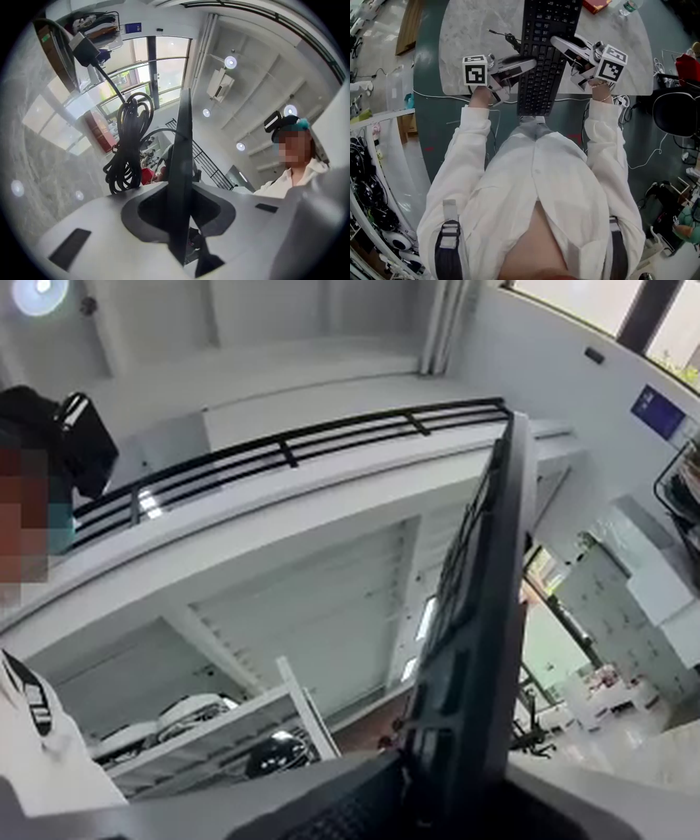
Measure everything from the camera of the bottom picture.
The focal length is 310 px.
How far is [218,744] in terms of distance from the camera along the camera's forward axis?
4.910ft

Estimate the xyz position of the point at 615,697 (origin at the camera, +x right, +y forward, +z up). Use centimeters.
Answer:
(325.0, 281.6, -167.7)

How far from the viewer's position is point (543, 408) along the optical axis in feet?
9.443

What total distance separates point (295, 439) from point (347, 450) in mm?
490

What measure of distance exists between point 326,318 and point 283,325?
593 mm

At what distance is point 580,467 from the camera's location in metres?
2.680

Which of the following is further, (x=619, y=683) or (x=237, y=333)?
(x=237, y=333)

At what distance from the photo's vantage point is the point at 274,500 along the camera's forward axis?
200.0 centimetres

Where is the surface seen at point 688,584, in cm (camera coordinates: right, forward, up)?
(255.7, 156.9, -10.4)

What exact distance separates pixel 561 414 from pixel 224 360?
13.042ft

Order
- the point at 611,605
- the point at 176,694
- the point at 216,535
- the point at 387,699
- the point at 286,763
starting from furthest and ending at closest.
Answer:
1. the point at 387,699
2. the point at 176,694
3. the point at 611,605
4. the point at 216,535
5. the point at 286,763

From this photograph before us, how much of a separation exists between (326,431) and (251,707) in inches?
95.91

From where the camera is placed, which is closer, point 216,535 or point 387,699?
point 216,535

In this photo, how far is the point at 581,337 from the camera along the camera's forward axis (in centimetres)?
219.7

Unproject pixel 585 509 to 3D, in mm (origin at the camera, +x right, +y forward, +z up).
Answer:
(2437, 2749, 616)

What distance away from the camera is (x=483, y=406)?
331.9 cm

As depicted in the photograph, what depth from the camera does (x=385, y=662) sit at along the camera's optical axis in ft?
17.676

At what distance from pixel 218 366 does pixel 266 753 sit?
13.689 feet

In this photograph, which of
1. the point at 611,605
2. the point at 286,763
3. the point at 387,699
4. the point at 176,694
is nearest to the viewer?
the point at 286,763

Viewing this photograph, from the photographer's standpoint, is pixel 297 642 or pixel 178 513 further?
pixel 297 642

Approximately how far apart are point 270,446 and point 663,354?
361.9 cm

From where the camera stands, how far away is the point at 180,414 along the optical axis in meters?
3.375

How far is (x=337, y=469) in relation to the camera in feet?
6.860
